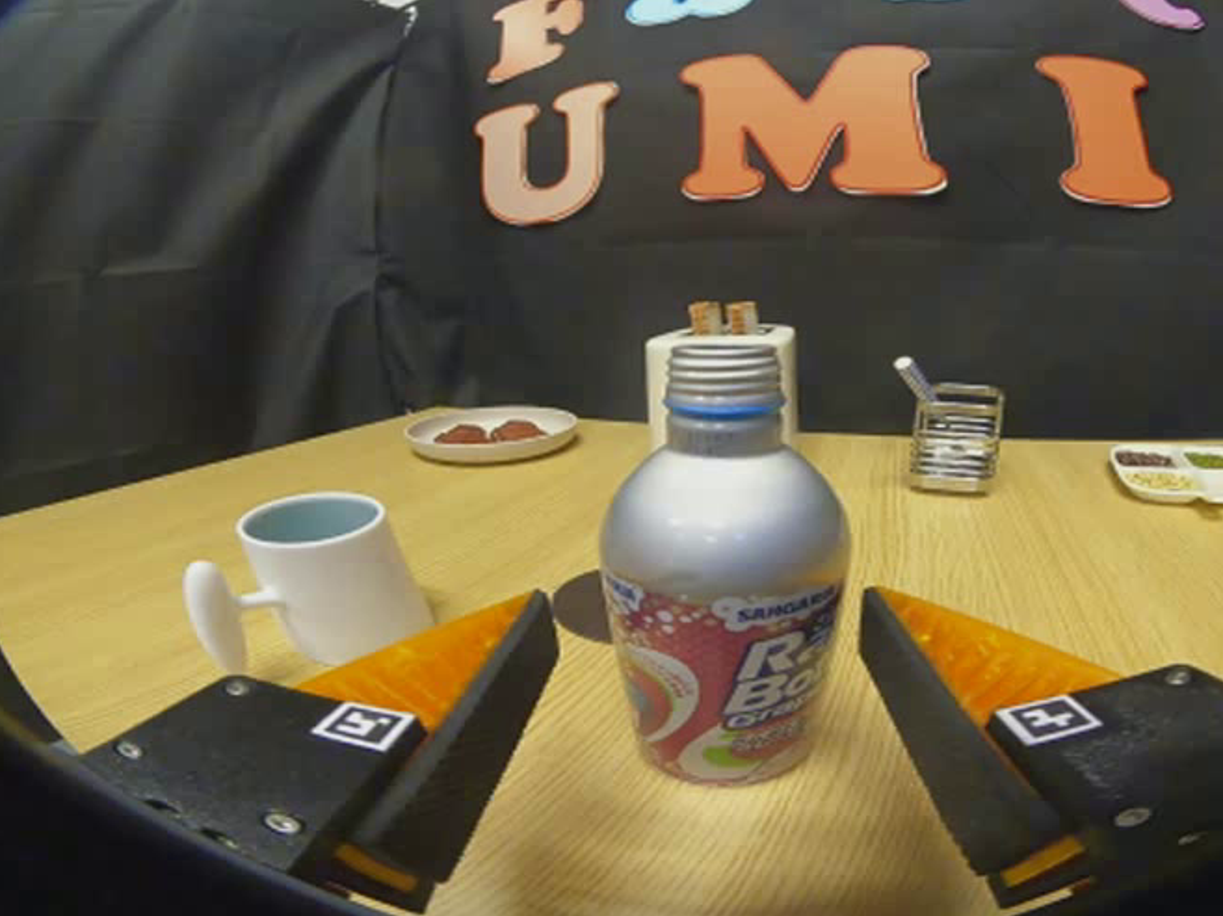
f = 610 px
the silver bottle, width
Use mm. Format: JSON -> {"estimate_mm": 65}
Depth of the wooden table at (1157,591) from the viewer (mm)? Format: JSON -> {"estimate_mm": 277}
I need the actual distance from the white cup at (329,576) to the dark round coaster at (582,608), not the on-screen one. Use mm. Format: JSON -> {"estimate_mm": 154}
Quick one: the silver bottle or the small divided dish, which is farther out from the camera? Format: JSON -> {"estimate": "small divided dish"}
